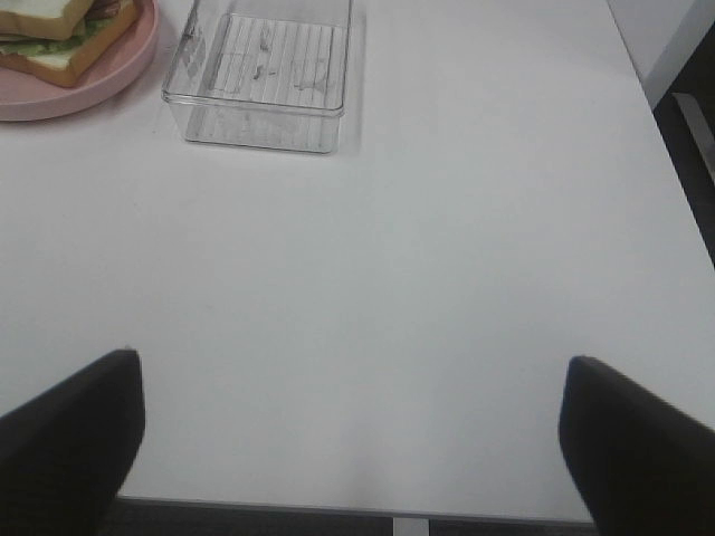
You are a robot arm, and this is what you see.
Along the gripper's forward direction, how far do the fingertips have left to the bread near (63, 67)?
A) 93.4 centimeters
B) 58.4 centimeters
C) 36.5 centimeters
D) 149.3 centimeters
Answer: C
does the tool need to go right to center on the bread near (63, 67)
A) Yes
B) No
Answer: B
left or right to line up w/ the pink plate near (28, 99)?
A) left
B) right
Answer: A
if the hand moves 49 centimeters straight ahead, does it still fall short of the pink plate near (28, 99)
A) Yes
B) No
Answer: B
